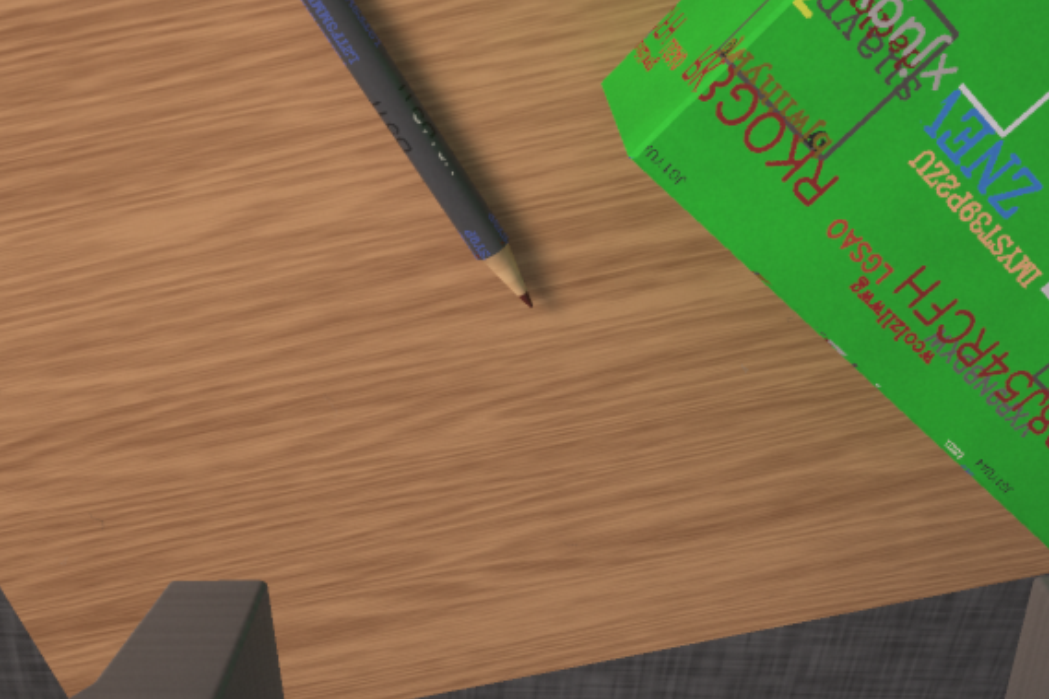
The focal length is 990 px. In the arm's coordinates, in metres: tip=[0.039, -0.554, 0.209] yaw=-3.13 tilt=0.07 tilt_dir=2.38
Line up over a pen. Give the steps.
Pen: pixel (391, 96)
Going straight down, the gripper lands at: (572, 224)
Gap right in the picture ≈ -0.035 m
Gap up in the picture ≈ 0.029 m
Picture right, in the arm's axes = (cos(yaw), sin(yaw)) = (cos(-3.13), sin(-3.13)) = (-1.000, -0.012)
Picture up, in the arm's axes = (-sin(yaw), cos(yaw)) = (0.012, -1.000)
Move = gap right · picture right + gap up · picture up = -0.035 · (-1.000, -0.012) + 0.029 · (0.012, -1.000) = (0.035, -0.029) m
New position = tip + move = (0.039, -0.554) + (0.035, -0.029) = (0.074, -0.583) m
Distance to move = √(0.035² + (-0.029)²) = 0.045 m
Lined up before moving (within 0.02 m)? 0.045 ≥ 0.02, so no
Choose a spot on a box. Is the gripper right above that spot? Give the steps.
Box: pixel (944, 157)
Going straight down, the gripper lands at: (572, 224)
Gap right in the picture ≈ 0.056 m
Gap up in the picture ≈ 0.029 m
Picture right, in the arm's axes = (cos(yaw), sin(yaw)) = (cos(-3.13), sin(-3.13)) = (-1.000, -0.012)
Picture up, in the arm's axes = (-sin(yaw), cos(yaw)) = (0.012, -1.000)
Move = gap right · picture right + gap up · picture up = 0.056 · (-1.000, -0.012) + 0.029 · (0.012, -1.000) = (-0.056, -0.030) m
New position = tip + move = (0.039, -0.554) + (-0.056, -0.030) = (-0.017, -0.584) m
Distance to move = √((-0.056)² + (-0.030)²) = 0.064 m
Lined up (within 0.02 m)? 0.064 ≥ 0.02, so no
